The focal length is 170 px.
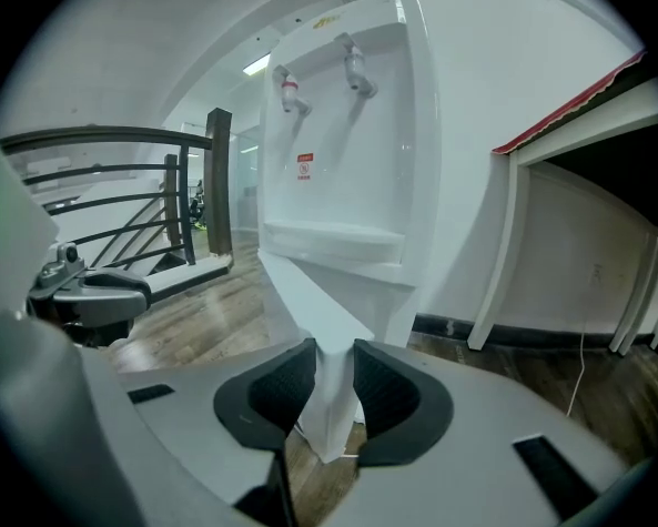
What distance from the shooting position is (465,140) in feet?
1.239

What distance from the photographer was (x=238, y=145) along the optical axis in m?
3.007

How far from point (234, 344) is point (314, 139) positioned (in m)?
0.705

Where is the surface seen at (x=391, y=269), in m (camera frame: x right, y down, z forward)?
(0.073, 0.007, 0.189)

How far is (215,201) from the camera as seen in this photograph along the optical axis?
3.590 feet

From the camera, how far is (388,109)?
0.160 m

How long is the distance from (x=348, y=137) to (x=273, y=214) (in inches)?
7.32

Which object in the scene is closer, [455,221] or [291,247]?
[291,247]

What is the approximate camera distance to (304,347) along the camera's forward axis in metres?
0.099

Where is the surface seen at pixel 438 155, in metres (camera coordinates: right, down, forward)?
(0.110, -0.108, 0.132)

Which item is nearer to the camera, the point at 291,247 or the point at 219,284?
the point at 291,247

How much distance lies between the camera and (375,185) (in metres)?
0.200

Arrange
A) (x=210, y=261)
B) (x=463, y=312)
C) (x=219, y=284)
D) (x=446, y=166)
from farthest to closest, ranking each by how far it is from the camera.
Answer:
(x=210, y=261), (x=219, y=284), (x=463, y=312), (x=446, y=166)

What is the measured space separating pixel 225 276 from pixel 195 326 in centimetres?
58.1

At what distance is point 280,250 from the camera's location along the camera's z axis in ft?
0.940

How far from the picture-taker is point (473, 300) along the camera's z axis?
0.506 meters

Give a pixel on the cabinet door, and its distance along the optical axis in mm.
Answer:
[322, 332], 120 mm

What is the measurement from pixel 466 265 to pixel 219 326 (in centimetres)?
102.6
